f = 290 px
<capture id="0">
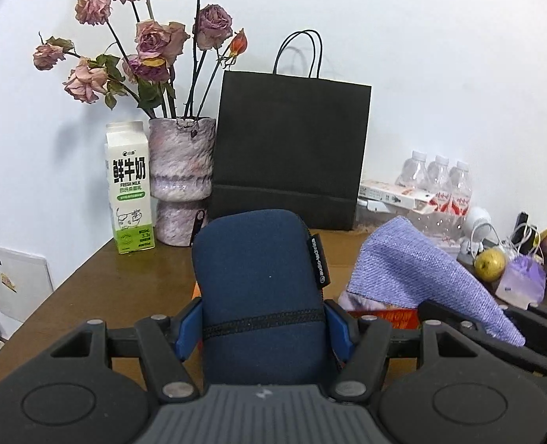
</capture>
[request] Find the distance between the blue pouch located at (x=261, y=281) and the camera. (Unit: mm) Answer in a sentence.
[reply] It's about 141 mm away.
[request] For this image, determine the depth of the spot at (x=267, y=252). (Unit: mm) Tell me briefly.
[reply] About 150 mm from the camera.
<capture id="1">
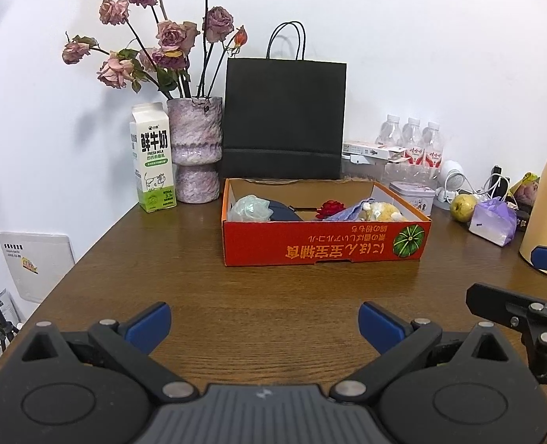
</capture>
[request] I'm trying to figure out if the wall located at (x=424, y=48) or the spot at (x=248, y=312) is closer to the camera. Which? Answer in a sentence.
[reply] The closer one is the spot at (x=248, y=312).
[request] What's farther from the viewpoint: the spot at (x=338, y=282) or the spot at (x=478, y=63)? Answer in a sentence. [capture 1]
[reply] The spot at (x=478, y=63) is further away.
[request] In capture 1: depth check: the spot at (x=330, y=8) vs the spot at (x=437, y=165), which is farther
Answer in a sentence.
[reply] The spot at (x=437, y=165) lies farther out.
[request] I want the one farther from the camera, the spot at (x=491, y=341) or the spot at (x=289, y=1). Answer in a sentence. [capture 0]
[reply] It would be the spot at (x=289, y=1).
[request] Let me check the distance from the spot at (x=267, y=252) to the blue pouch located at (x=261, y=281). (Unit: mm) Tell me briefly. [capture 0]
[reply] Estimated: 16 mm.
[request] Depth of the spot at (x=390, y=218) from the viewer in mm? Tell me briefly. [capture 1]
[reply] Roughly 426 mm.
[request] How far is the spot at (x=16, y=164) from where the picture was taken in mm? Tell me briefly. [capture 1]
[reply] Close to 711 mm.
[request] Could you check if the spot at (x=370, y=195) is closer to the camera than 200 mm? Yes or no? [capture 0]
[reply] No.
